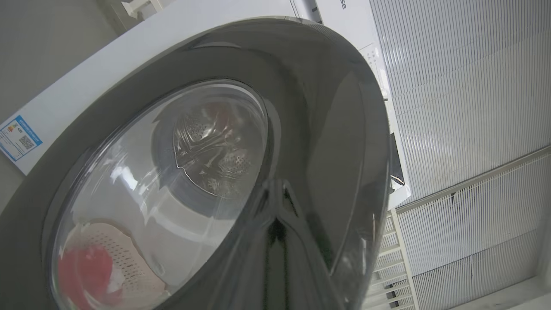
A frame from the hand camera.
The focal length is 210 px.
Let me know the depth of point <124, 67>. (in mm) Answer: 357 millimetres
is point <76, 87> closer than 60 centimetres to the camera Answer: yes
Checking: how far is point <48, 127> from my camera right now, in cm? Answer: 38.4 centimetres
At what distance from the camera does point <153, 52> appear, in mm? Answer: 354 millimetres
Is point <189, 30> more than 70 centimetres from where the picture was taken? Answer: no
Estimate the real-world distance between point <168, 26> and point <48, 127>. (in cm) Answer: 30.9 centimetres
